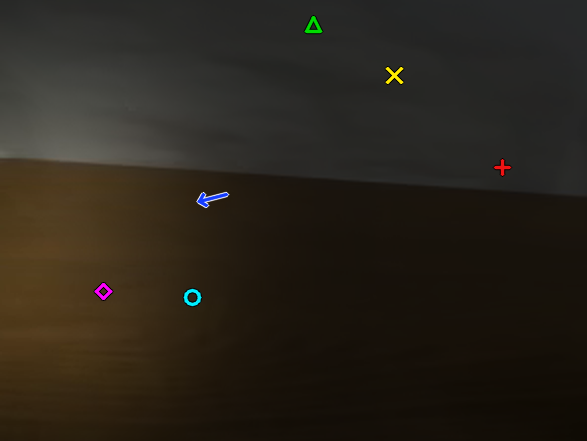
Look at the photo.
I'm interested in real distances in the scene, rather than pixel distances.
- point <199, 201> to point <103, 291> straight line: 0.159 meters
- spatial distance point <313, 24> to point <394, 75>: 0.087 meters
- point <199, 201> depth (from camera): 0.577 meters
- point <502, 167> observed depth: 0.634 meters
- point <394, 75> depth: 0.598 meters
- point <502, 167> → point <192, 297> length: 0.353 meters
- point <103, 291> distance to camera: 0.440 meters
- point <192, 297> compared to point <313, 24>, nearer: point <192, 297>
